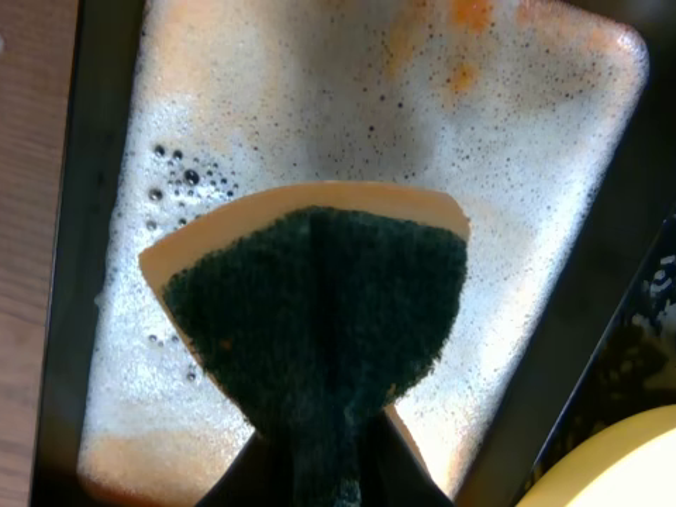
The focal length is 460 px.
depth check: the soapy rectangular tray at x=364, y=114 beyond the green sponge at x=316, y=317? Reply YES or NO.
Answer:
YES.
